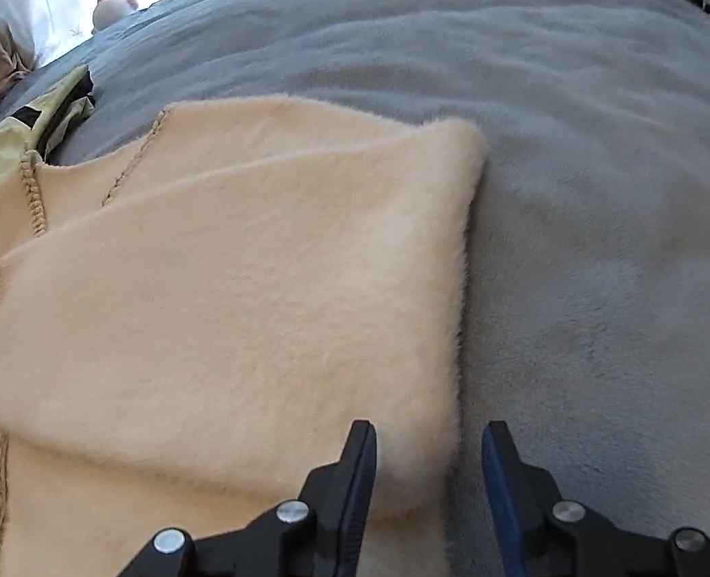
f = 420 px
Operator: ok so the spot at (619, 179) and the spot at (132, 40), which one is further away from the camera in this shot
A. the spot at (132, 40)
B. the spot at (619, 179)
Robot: A.
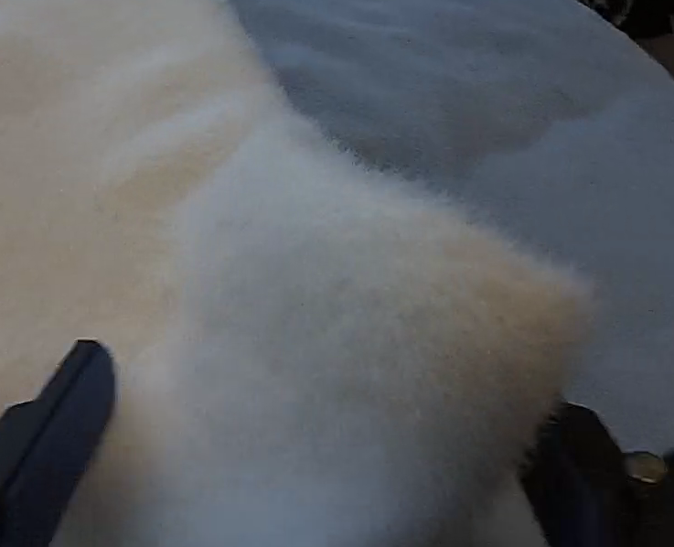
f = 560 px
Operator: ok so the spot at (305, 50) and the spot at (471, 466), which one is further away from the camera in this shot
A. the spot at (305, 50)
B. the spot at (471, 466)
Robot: A.
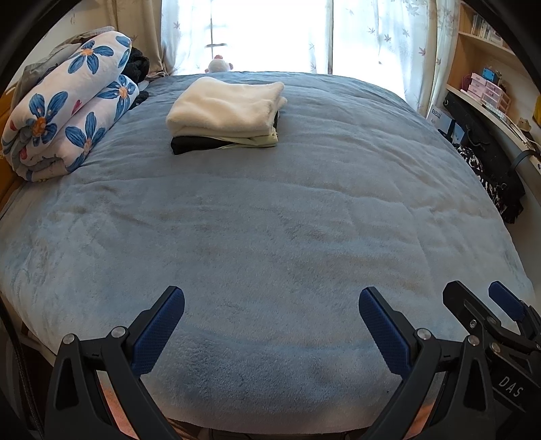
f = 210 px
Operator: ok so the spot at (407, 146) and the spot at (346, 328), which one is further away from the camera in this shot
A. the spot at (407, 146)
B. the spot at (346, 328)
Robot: A.
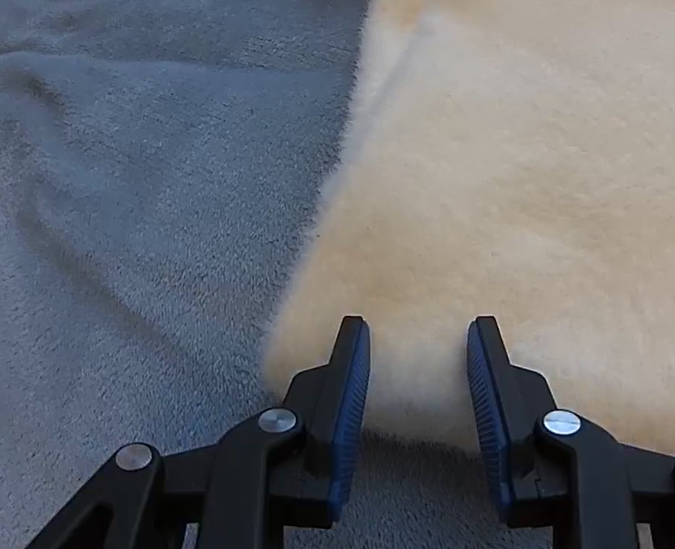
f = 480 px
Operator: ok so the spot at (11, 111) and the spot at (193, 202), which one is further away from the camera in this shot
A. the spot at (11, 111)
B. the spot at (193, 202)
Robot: A.
